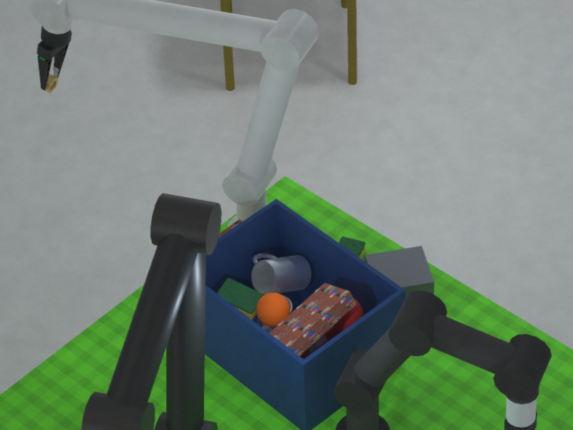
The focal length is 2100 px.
The mug at 280,274 measures 8 cm across.
Tip to tip, the mug at 280,274 measures about 13 cm.
The real-world length of the box at 314,317 comes to approximately 18 cm.
Measured end to end, the sponge at 241,297 is approximately 9 cm.
